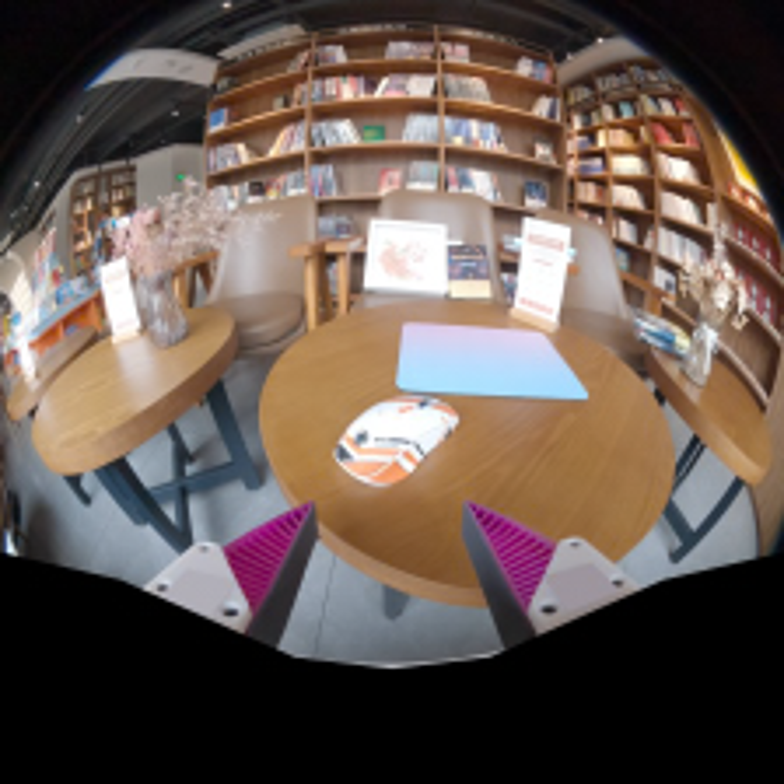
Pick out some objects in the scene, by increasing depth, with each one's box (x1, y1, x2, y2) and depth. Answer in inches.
white orange computer mouse: [332, 396, 458, 486], 9.9 in
pink blue mouse pad: [396, 322, 588, 399], 16.7 in
glass vase: [140, 273, 189, 346], 17.5 in
white sign: [511, 217, 570, 326], 19.4 in
dark book: [448, 245, 490, 298], 39.3 in
framed picture: [364, 220, 448, 298], 39.7 in
beige leather chair: [354, 189, 504, 308], 40.2 in
beige leather chair: [536, 206, 644, 374], 40.9 in
beige leather chair: [206, 196, 322, 354], 42.8 in
framed picture: [525, 178, 550, 206], 63.8 in

